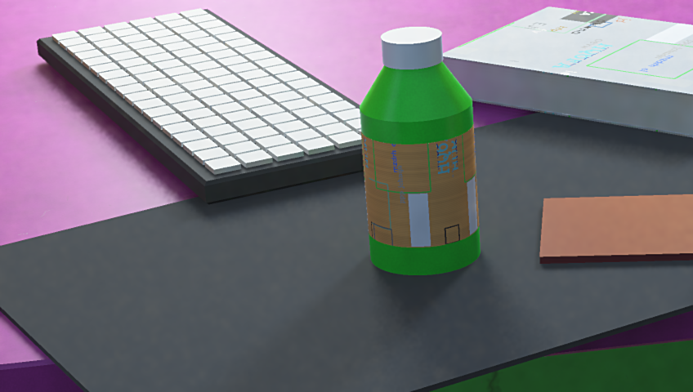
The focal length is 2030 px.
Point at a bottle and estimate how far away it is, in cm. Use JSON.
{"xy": [419, 159], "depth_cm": 99.3}
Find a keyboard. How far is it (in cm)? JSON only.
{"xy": [212, 103], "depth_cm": 125.2}
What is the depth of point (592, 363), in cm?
215.4
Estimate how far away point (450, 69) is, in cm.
128.0
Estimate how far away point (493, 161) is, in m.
1.165
